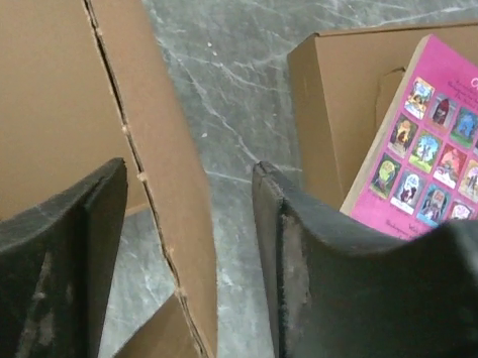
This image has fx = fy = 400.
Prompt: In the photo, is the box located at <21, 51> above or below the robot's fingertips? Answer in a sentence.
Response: In the photo, the box located at <21, 51> is above the robot's fingertips.

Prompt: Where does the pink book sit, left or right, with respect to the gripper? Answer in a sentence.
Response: To center on the pink book, the arm must translate right.

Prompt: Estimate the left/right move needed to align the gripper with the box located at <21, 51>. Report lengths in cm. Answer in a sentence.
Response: The side offset from the fingertips to the box located at <21, 51> works out to 17.1 cm to the left.

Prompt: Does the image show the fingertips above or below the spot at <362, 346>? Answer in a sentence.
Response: The fingertips appear above the spot at <362, 346> in the image.

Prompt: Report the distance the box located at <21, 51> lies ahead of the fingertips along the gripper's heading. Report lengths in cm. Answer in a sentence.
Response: The gripper's remaining advance to be level with the box located at <21, 51> is 20.3 cm.

